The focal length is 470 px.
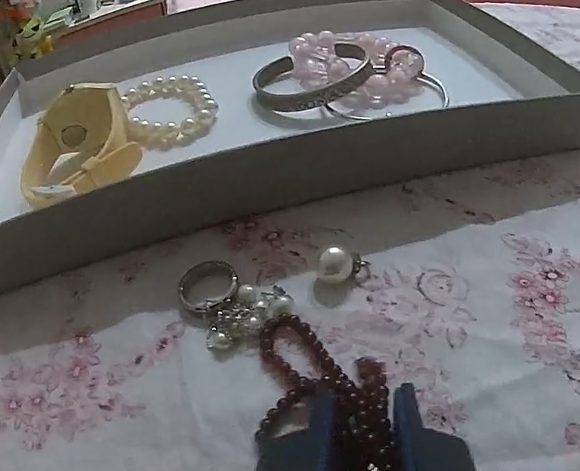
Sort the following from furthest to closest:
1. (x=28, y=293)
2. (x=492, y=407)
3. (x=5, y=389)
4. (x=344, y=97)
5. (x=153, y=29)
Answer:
(x=153, y=29) → (x=344, y=97) → (x=28, y=293) → (x=5, y=389) → (x=492, y=407)

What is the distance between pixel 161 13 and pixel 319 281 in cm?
184.8

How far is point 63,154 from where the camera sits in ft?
0.769

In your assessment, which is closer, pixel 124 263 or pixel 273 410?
pixel 273 410

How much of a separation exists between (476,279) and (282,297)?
67mm

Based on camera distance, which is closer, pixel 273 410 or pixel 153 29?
pixel 273 410

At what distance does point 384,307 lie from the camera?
14.7cm

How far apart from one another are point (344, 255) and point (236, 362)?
50 millimetres

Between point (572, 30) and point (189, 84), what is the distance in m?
0.337

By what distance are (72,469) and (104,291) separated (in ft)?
0.226

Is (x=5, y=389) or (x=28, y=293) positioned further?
(x=28, y=293)

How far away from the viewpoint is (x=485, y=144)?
185 mm

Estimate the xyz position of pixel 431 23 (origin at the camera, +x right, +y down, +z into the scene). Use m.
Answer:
(0.103, -0.168, 0.323)

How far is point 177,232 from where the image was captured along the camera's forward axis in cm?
18.0

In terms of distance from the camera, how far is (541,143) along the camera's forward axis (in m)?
0.192

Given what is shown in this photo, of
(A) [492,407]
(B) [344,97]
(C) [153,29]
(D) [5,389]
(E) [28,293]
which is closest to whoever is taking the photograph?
(A) [492,407]

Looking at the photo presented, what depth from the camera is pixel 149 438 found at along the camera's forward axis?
12.4 centimetres

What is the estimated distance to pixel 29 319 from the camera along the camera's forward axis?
0.533ft

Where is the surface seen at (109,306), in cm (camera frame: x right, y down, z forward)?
(-6.8, 2.4, 16.2)

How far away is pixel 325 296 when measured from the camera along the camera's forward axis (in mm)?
154

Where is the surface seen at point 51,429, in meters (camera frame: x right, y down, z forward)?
(-0.081, 0.060, 0.128)

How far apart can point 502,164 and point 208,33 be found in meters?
0.226

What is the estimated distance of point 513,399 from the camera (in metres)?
0.117
